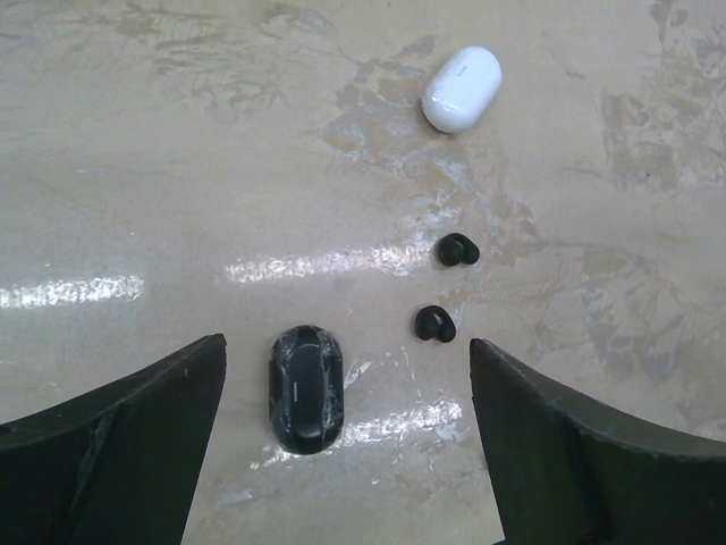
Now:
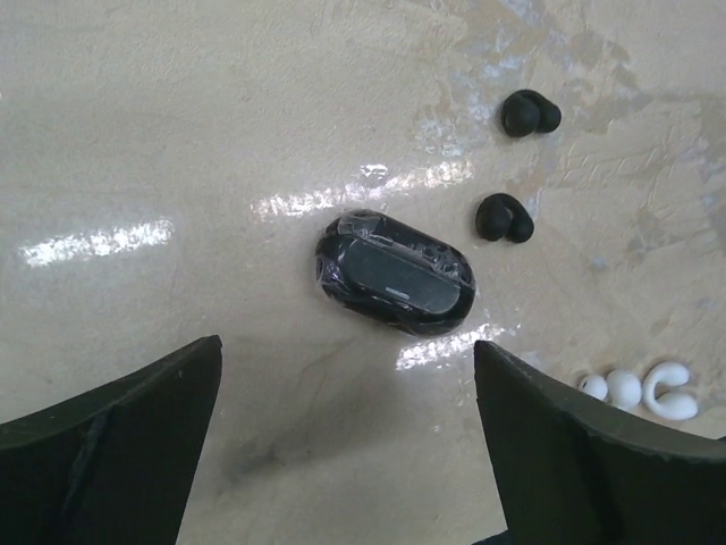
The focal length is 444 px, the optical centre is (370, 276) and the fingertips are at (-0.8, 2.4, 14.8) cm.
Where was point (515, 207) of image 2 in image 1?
[444, 316]
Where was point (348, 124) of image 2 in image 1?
[328, 249]
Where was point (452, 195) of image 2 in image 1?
[399, 304]
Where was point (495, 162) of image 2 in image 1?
[431, 282]
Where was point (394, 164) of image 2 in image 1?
[358, 278]
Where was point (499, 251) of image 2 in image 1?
[431, 347]
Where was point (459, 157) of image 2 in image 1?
[406, 277]
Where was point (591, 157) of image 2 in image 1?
[502, 282]
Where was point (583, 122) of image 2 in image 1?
[497, 257]
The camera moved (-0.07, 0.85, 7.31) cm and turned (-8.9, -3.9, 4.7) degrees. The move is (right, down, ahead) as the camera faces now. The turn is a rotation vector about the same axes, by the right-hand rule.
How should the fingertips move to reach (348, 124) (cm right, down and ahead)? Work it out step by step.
Same point in image 1: (328, 249)
Lens distortion: small
With the camera's turn undone = (328, 249) rotated by (8.9, 3.9, -4.7) degrees = (353, 181)
Parallax in y = 181 - 124 = 57 px
Pixels from centre = 181 - 276 = -95 px
Depth = (focal length * move down - pixels from centre * move ahead) / parallax = (444 * 0.85 - (-95) * 7.31) / 57 = (377.4 - (-694.45)) / 57 = 1071.85 / 57 = 18.8 cm
Right of the camera = (x - centre x) * depth / focal length = (348 - 370) * 18.8 / 444 = -0.9 cm
Down from the camera = (y - centre y) * depth / focal length = (124 - 276) * 18.8 / 444 = -6.4 cm
From the fingertips = (right, down, depth) - fingertips = (-0.9, -6.4, 18.8) - (-0.8, 2.4, 14.8) = (-0.1, -8.8, 4.0) cm
Between the fingers? no
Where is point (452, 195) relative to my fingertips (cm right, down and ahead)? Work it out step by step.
Same point in image 1: (399, 304)
Lens distortion: small
With the camera's turn undone = (399, 304) rotated by (8.9, 3.9, -4.7) degrees = (429, 231)
Parallax in y = 231 - 195 = 36 px
Pixels from centre = 231 - 276 = -45 px
Depth = (focal length * move down - pixels from centre * move ahead) / parallax = (444 * 0.85 - (-45) * 7.31) / 36 = (377.4 - (-328.95)) / 36 = 706.35 / 36 = 19.6 cm
Right of the camera = (x - centre x) * depth / focal length = (452 - 370) * 19.6 / 444 = 3.6 cm
Down from the camera = (y - centre y) * depth / focal length = (195 - 276) * 19.6 / 444 = -3.6 cm
From the fingertips = (right, down, depth) - fingertips = (3.6, -3.6, 19.6) - (-0.8, 2.4, 14.8) = (4.4, -6.0, 4.8) cm
Between the fingers? no
